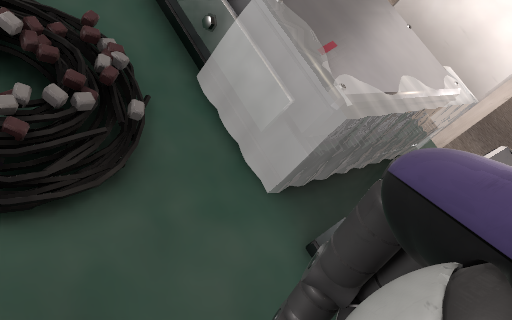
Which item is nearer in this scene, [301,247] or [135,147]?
[135,147]

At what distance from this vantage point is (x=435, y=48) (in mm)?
2104

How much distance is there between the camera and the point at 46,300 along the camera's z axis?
310mm

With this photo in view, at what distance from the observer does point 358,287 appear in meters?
0.254

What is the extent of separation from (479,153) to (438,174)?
355.5cm

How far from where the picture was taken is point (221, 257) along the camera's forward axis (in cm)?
41.8

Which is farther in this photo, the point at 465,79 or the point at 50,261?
the point at 465,79

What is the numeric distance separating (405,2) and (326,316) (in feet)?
7.091

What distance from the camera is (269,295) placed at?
42.5 centimetres

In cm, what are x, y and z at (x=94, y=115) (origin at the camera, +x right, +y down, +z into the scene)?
(-14.7, -4.1, 42.9)

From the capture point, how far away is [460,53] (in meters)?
2.040

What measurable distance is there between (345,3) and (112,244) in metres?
0.450

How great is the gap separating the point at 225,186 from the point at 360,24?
30.1 centimetres

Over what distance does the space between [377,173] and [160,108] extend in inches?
13.52

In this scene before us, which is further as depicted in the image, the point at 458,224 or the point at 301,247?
the point at 301,247

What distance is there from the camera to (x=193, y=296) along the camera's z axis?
1.238 feet

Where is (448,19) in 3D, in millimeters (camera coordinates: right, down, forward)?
(840, -613, 2051)

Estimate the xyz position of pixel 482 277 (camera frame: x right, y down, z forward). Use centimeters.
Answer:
(5.7, 3.0, 11.9)

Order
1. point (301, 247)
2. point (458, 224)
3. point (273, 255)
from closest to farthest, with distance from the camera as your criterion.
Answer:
point (458, 224) → point (273, 255) → point (301, 247)

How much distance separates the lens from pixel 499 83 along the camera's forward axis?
196.0 centimetres

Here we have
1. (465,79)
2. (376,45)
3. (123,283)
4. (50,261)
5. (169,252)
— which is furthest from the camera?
(465,79)

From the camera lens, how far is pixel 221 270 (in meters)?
0.410
